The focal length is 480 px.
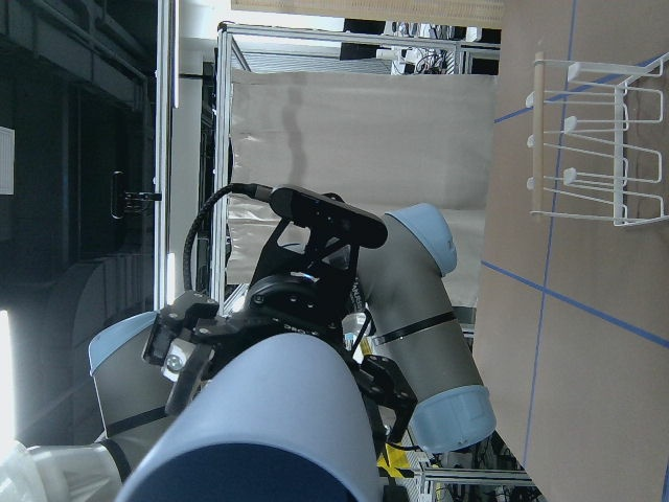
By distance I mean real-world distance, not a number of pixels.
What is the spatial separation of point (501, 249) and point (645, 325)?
55.9 centimetres

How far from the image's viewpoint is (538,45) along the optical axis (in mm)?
1089

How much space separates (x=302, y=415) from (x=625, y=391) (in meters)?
0.755

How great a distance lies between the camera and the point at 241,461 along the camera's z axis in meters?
0.175

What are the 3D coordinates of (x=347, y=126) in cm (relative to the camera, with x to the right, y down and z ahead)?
(4.9, -47.5, 185.7)

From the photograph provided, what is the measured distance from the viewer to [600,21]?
848mm

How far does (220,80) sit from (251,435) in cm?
189.7

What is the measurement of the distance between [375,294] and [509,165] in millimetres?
909

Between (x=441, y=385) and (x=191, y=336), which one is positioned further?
(x=441, y=385)

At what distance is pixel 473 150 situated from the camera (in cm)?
186.4

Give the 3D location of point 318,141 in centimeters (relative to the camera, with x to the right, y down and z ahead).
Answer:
(-6.4, -41.6, 186.4)

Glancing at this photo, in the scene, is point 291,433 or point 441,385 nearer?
point 291,433

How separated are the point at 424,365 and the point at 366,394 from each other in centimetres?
14.3

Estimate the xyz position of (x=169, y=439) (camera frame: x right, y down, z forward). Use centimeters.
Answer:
(-4.4, 5.1, 12.9)

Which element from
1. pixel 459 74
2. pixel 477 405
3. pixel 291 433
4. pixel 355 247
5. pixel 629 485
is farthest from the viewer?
pixel 459 74

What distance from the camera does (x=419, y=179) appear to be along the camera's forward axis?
6.155ft

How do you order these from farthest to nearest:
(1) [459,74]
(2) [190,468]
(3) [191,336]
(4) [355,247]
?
(1) [459,74]
(4) [355,247]
(3) [191,336]
(2) [190,468]

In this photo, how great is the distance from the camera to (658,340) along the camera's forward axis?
26.21 inches

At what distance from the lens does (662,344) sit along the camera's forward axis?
657 millimetres

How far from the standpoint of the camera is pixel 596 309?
2.670ft

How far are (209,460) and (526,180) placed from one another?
1095 millimetres

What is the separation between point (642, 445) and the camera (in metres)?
0.681

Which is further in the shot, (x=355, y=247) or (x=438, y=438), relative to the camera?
(x=438, y=438)
